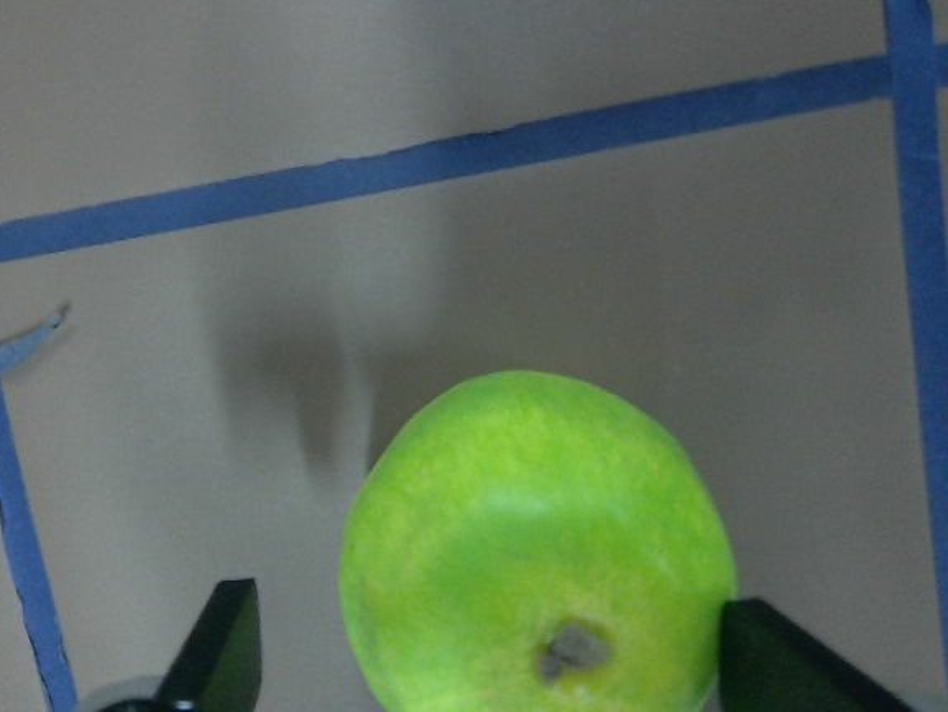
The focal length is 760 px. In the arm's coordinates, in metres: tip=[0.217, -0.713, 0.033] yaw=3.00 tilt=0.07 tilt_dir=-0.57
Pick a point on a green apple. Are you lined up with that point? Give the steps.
Green apple: pixel (538, 556)
Where the gripper would land: (485, 593)
Error right in the image ~ 0.009 m
Error up in the image ~ 0.020 m
Image right, in the arm's axes = (cos(yaw), sin(yaw)) = (cos(3.00), sin(3.00)) = (-0.990, 0.141)
Image up, in the arm's axes = (-sin(yaw), cos(yaw)) = (-0.141, -0.990)
Move = error right * image right + error up * image up = 0.009 * (-0.990, 0.141) + 0.020 * (-0.141, -0.990) = (-0.012, -0.019) m
Goal = tip + move = (0.217, -0.713) + (-0.012, -0.019) = (0.205, -0.732) m
Distance to move = sqrt((-0.012)**2 + (-0.019)**2) = 0.022 m
Lined up (within 0.02 m)? 0.022 >= 0.02, so no
